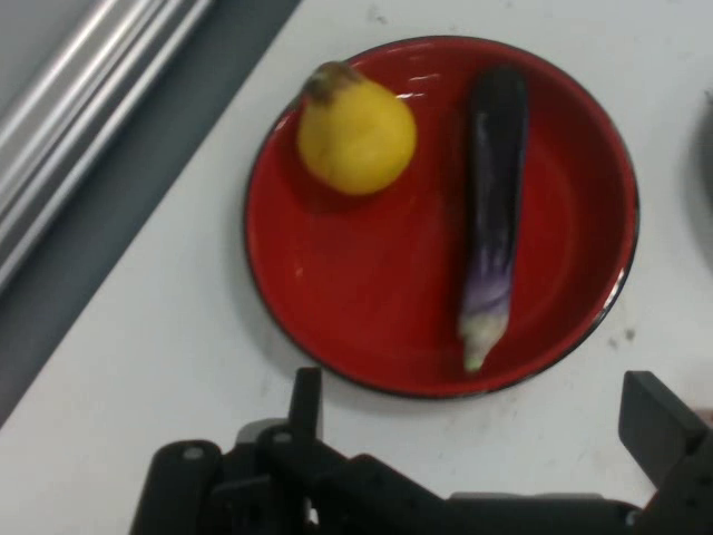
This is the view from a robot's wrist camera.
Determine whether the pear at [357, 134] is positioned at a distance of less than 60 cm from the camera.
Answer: yes
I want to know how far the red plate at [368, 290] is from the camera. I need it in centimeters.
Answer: About 43.4 cm from the camera.
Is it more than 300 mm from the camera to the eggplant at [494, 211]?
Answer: yes
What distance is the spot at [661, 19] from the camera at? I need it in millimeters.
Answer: It's roughly 466 mm from the lens.
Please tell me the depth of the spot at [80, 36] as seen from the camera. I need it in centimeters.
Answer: It's 49.4 cm away.
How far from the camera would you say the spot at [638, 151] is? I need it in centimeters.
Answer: Somewhere near 44.2 cm.
